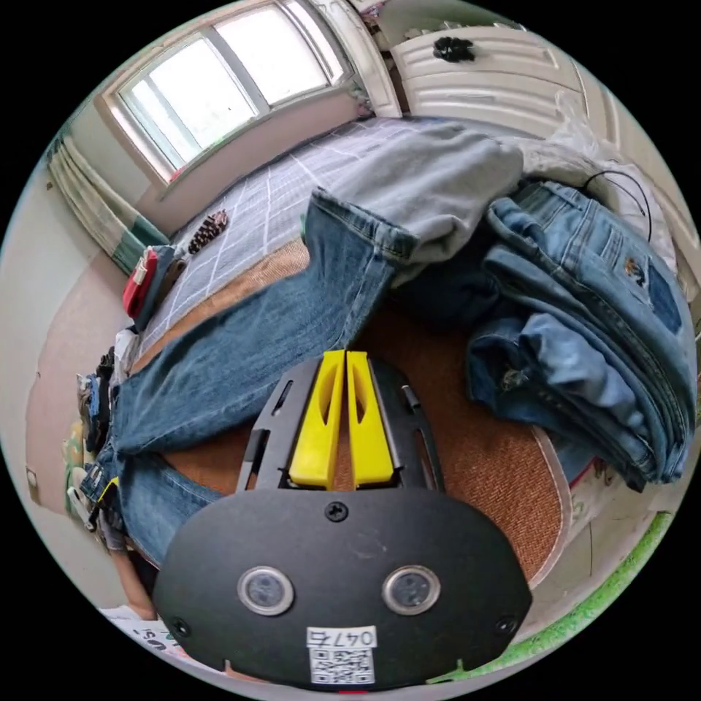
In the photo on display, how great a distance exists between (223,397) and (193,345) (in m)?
0.269

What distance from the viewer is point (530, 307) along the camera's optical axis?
203 millimetres

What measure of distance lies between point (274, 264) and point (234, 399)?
14.91 inches

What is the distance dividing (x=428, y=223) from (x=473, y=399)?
0.759 feet

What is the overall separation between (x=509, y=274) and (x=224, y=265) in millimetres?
881

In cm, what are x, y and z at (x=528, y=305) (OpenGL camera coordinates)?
(22.4, 6.7, -20.4)

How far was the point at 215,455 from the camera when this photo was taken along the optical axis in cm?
32.9

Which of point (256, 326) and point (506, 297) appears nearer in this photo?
point (506, 297)

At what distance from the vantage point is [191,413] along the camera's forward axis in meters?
0.379

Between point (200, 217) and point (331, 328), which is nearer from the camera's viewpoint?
point (331, 328)

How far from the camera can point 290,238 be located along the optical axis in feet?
1.816

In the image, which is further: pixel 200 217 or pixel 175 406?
pixel 200 217

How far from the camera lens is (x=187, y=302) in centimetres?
65.3

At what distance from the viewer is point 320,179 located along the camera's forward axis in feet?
2.427

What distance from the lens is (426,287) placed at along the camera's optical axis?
0.858 feet

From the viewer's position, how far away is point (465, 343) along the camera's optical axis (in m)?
0.279

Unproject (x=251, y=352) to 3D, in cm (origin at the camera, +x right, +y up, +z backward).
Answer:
(-21.9, 1.1, -40.6)

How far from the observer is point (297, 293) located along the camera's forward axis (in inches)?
16.71

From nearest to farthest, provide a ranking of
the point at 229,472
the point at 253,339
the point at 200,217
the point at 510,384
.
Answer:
the point at 510,384, the point at 229,472, the point at 253,339, the point at 200,217

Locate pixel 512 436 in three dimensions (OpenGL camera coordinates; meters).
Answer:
(0.208, -0.104, -0.212)

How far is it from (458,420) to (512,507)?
0.473 feet

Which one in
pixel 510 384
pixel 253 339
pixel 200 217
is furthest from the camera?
pixel 200 217

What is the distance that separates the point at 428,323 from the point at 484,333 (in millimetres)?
89
